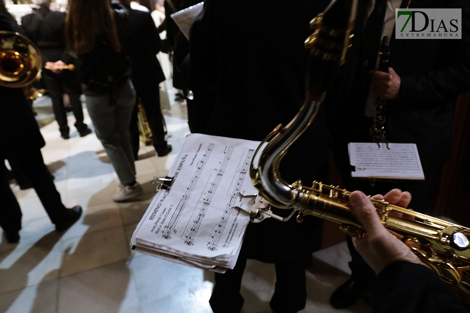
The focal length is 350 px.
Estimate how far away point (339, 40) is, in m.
0.60
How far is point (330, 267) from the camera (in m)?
1.80
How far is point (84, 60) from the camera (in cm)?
188.8
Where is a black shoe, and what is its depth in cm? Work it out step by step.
Pixel: (348, 294)
Edge pixels: (331, 304), (367, 282)
Apparent size = √((367 - 331)² + (304 - 282)²) = 42 px
Actual size ≈ 19.4 cm
Depth = focal length · actual size / apparent size = 350 · 19.4 / 42 = 161.7 cm
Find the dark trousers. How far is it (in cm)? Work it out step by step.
Pixel: (150, 111)
Edge pixels: (136, 159), (146, 80)
Apparent size = √((146 - 136)² + (159 - 80)²) = 80 px
Actual size ≈ 63.2 cm
Depth = focal length · actual size / apparent size = 350 · 63.2 / 80 = 276.5 cm
